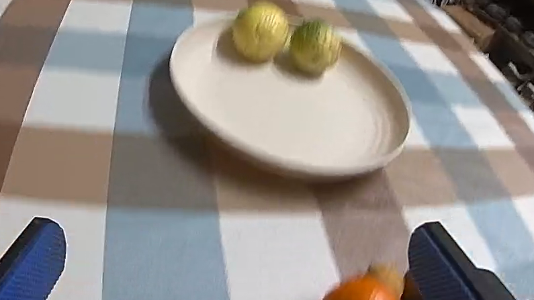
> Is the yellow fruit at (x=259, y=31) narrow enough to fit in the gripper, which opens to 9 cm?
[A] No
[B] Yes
B
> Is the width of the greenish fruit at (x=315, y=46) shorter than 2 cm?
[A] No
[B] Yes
A
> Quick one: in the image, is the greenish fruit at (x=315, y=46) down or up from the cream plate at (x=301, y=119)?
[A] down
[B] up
B
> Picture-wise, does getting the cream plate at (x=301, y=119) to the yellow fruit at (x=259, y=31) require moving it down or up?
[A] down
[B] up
B
